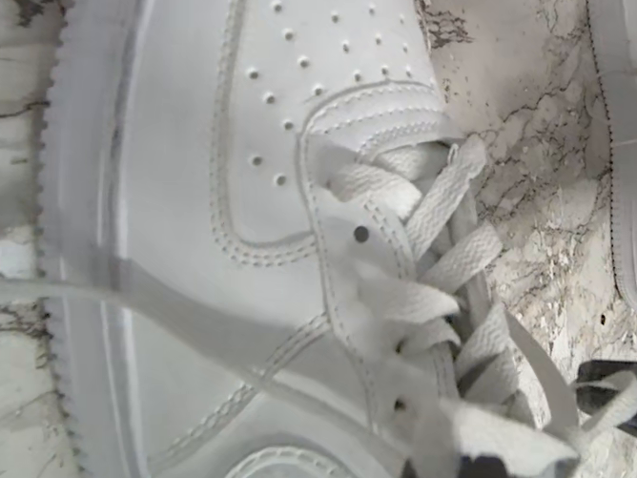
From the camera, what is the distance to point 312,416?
15.3 cm

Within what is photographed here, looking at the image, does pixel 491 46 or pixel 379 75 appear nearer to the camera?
pixel 379 75

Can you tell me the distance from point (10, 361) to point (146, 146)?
2.42 inches

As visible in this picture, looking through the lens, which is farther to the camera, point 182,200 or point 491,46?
point 491,46

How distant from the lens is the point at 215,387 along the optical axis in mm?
157

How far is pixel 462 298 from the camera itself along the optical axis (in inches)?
6.31

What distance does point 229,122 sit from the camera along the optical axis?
0.15 m

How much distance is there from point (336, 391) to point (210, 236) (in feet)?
0.14

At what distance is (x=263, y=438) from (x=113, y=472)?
1.58 inches

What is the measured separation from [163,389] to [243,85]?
66 mm

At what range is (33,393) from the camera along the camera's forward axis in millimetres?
181

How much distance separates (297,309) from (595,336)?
312 millimetres

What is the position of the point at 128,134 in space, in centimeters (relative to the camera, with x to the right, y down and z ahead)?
(-4.1, -2.3, 15.2)

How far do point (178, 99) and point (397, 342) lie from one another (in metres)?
0.07

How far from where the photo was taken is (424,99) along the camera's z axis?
0.555 feet

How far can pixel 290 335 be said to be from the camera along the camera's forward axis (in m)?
0.16

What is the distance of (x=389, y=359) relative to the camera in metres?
0.15

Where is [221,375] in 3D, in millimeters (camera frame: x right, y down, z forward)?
(-19, 27, 156)

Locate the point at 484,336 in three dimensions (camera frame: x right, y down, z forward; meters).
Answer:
(0.041, 0.021, 0.155)

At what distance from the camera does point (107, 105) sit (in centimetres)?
15.4
